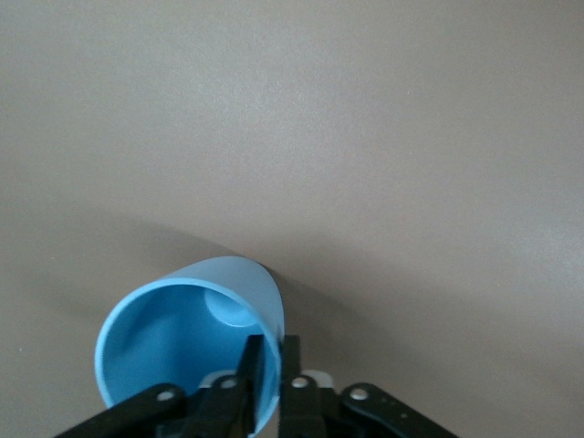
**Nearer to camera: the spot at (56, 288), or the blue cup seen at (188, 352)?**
the blue cup seen at (188, 352)

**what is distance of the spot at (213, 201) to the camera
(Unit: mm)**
roughly 235 mm

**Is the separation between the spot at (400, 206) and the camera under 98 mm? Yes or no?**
no

